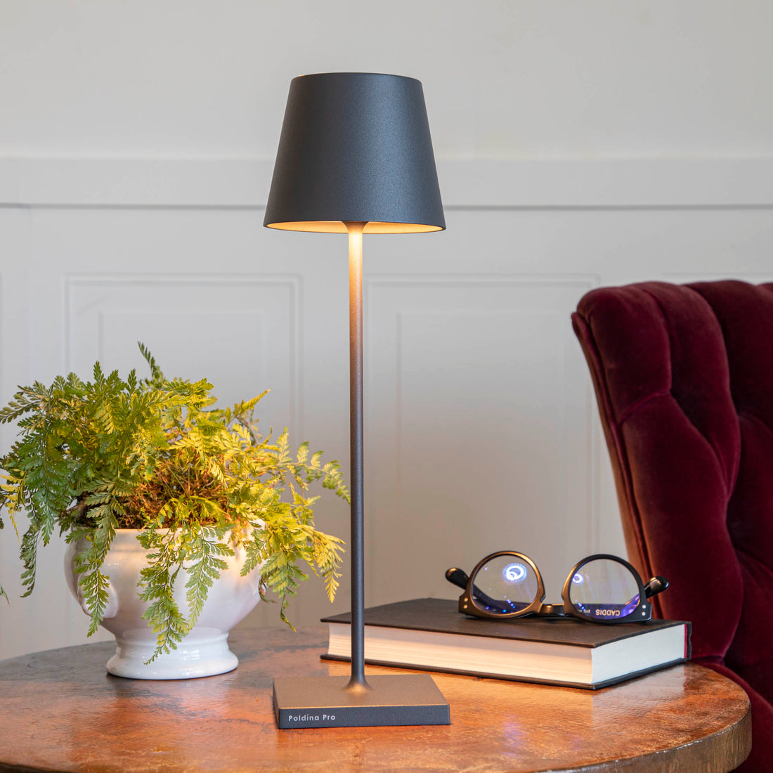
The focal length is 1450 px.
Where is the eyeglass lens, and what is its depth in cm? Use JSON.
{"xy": [603, 589], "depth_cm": 96.8}
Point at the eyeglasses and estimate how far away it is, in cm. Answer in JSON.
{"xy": [578, 594], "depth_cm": 96.9}
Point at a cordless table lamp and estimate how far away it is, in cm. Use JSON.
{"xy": [355, 193], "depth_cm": 83.5}
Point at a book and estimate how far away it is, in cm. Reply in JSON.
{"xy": [510, 644], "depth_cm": 91.5}
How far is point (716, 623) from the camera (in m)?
1.04
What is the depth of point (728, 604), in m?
1.05
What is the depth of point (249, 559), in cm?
89.8
